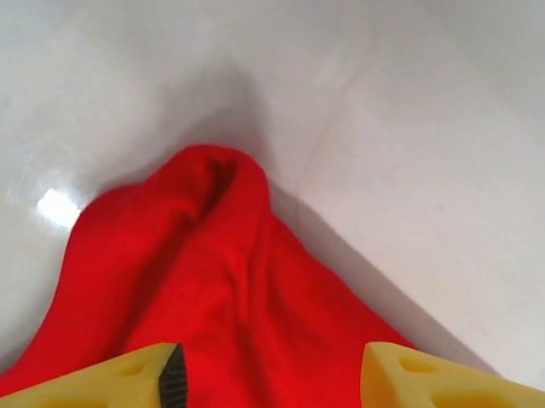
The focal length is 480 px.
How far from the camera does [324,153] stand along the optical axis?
133mm

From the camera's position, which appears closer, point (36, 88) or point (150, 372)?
point (150, 372)

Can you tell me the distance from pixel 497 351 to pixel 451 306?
2.7cm

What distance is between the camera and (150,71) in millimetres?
122

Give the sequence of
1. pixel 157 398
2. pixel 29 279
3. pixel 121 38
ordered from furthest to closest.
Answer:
pixel 29 279 → pixel 121 38 → pixel 157 398

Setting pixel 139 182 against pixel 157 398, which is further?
pixel 139 182

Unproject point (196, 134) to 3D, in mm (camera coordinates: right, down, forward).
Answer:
(-21, -19, 129)

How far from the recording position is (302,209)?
0.14 m

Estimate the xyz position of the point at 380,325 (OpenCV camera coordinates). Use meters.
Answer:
(0.034, 0.038, 0.151)

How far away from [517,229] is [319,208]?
61mm

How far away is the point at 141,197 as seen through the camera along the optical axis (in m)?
0.13

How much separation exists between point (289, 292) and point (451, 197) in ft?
0.18

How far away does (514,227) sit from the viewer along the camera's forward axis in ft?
0.47

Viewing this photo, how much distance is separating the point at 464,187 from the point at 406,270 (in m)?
0.03

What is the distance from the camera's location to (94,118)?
0.13 meters

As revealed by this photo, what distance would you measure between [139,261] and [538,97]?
0.12 m

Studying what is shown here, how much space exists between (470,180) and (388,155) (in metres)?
0.03

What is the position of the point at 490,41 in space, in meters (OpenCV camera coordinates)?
(0.057, -0.042, 0.123)

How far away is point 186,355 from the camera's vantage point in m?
0.15

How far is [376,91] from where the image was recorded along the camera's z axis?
127mm

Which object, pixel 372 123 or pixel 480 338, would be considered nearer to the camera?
pixel 372 123

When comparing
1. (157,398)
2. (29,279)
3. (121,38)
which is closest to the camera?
(157,398)

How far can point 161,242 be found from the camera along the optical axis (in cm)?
13.7
